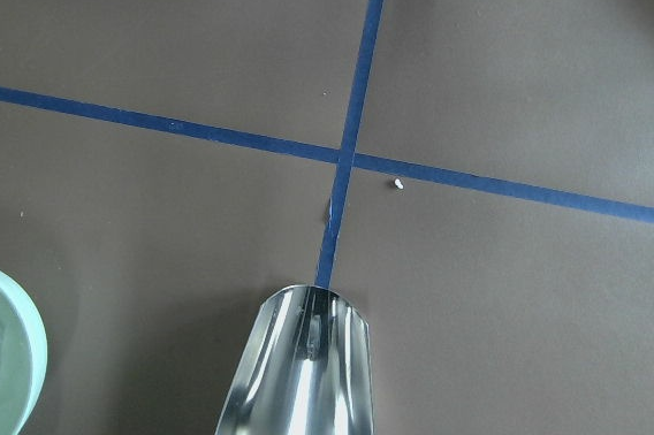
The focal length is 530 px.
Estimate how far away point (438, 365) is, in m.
0.36
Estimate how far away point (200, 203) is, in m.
0.37
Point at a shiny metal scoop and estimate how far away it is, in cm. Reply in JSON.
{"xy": [302, 378], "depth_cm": 33.7}
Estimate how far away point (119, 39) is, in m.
0.38
